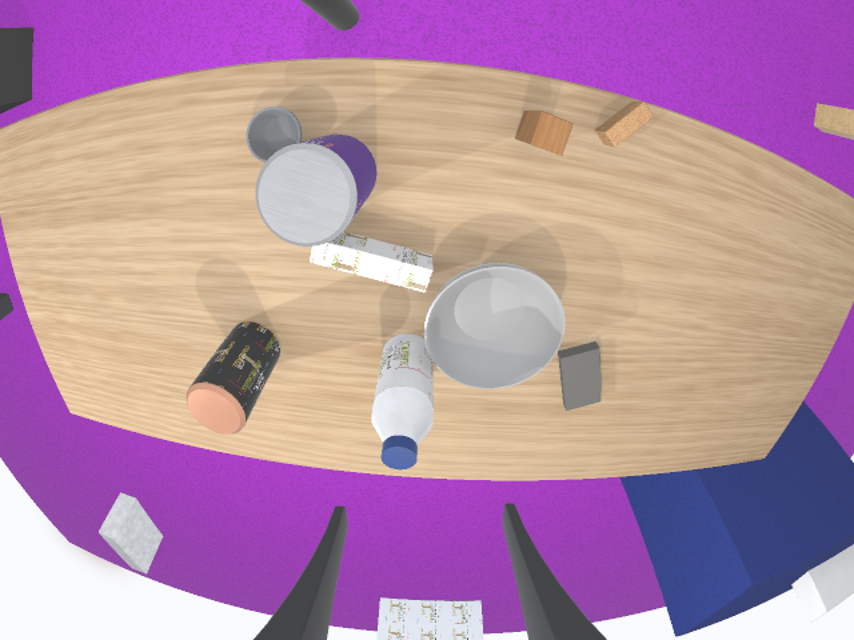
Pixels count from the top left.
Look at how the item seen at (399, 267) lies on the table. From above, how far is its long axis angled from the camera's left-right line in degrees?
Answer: 16°.
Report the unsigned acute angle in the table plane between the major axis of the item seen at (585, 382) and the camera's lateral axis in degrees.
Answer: 74°.
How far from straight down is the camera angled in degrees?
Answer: 30°.
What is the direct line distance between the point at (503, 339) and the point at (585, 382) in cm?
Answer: 11.9 centimetres.
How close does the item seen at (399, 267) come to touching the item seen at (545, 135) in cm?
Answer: 13.7 centimetres.
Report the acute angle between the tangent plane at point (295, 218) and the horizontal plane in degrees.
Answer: 0°.
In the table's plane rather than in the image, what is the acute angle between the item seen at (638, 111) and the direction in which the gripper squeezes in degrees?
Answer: 42°.
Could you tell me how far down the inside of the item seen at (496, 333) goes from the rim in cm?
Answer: 4.6 centimetres.
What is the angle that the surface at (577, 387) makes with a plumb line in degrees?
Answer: 90°.
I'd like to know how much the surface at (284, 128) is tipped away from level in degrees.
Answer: 0°.
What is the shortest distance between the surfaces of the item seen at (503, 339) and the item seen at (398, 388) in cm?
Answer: 1.0 centimetres.
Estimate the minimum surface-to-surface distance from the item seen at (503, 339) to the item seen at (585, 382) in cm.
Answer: 4.1 centimetres.
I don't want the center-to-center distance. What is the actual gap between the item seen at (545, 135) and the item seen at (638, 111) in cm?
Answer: 4.3 centimetres.
